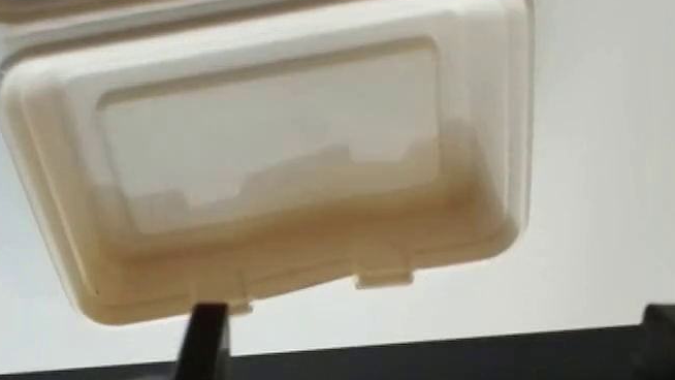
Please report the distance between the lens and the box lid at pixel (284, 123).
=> Approximately 375 millimeters.
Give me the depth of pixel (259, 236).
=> Approximately 401 millimeters.
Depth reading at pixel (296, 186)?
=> Approximately 391 millimeters.
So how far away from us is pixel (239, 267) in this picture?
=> Approximately 397 millimeters.
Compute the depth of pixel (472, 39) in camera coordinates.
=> Approximately 364 millimeters.
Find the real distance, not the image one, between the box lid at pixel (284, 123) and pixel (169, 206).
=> Approximately 73 millimeters.
